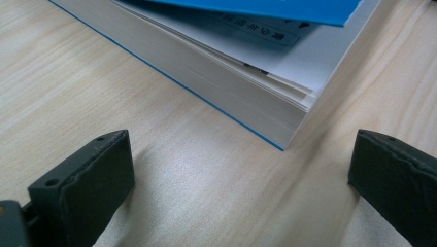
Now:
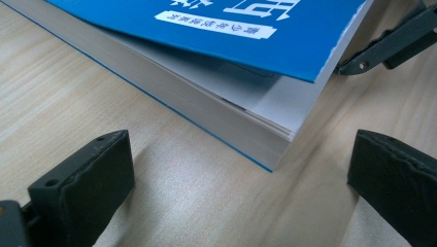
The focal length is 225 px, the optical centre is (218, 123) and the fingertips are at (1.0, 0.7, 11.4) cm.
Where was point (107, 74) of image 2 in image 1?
[127, 56]
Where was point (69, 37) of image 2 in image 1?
[93, 20]
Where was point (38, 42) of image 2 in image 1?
[62, 25]
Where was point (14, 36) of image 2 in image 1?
[40, 19]
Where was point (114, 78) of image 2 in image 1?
[134, 60]
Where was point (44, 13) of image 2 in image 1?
out of view
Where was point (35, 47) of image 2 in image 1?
[60, 30]
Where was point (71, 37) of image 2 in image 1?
[95, 20]
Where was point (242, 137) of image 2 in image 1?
[256, 115]
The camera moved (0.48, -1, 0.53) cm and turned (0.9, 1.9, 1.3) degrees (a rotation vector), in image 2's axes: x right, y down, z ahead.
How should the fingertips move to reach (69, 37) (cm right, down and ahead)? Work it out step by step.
Match in image 1: (93, 20)
Lens distortion: small
Corrected for the turn = (93, 20) rotated by (-0.9, -1.9, -1.3) degrees = (82, 25)
Shift in x = 82 - 69 = 13 px
Pixels from centre = 82 - 218 = -136 px
Depth = (focal length * move right - pixels from centre * move ahead) / shift = (225 * 0.48 - (-136) * 0.53) / 13 = (108 - (-72.08)) / 13 = 180.08 / 13 = 13.9 cm
Right of the camera ≈ -9.4 cm
Down from the camera ≈ -5.4 cm
Offset = (right, down, depth) - fingertips = (-9.4, -5.4, 13.9) - (1.0, 0.7, 11.4) = (-10.4, -6.1, 2.5) cm
Is that point where the fingertips would close? no
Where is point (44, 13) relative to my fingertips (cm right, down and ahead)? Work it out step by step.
Match in image 1: out of view, so can't triangulate
Depth ≈ 12.5 cm
Right of the camera ≈ -9.8 cm
Down from the camera ≈ -6.2 cm
Offset = (right, down, depth) - fingertips = (-9.8, -6.2, 12.5) - (1.0, 0.7, 11.4) = (-10.8, -6.9, 1.1) cm
Is that point where the fingertips would close? no
